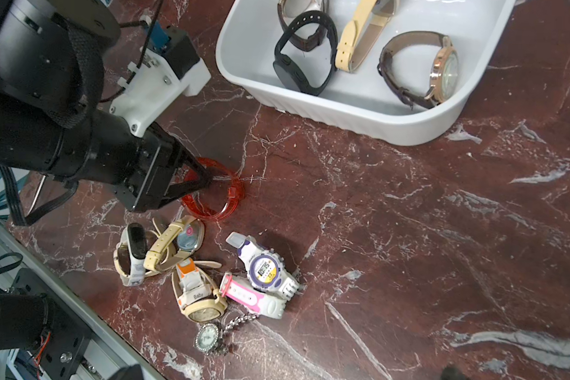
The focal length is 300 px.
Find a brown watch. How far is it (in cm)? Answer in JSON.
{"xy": [446, 65], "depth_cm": 23.7}
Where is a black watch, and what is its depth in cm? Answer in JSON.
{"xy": [287, 70], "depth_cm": 29.4}
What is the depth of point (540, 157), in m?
0.227
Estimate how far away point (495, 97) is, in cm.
25.0
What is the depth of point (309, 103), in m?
0.256
